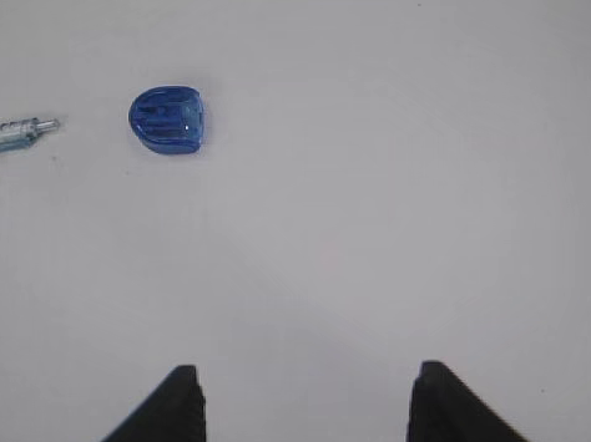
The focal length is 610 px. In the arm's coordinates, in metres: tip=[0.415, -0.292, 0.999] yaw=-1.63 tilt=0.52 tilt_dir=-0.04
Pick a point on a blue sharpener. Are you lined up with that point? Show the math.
Blue sharpener: at (167, 117)
Where the gripper would land: (302, 336)
Gap right in the image ≈ -0.075 m
Gap up in the image ≈ 0.124 m
Image right, in the arm's axes = (cos(yaw), sin(yaw)) = (cos(-1.63), sin(-1.63)) = (-0.059, -0.998)
Image up, in the arm's axes = (-sin(yaw), cos(yaw)) = (0.998, -0.059)
Move = gap right · image right + gap up · image up = -0.075 · (-0.059, -0.998) + 0.124 · (0.998, -0.059) = (0.128, 0.068) m
Target = tip + move = (0.415, -0.292) + (0.128, 0.068) = (0.543, -0.224) m
Length of the move = √(0.128² + 0.068²) = 0.145 m
Lined up (within 0.02 m)? 0.145 ≥ 0.02, so no
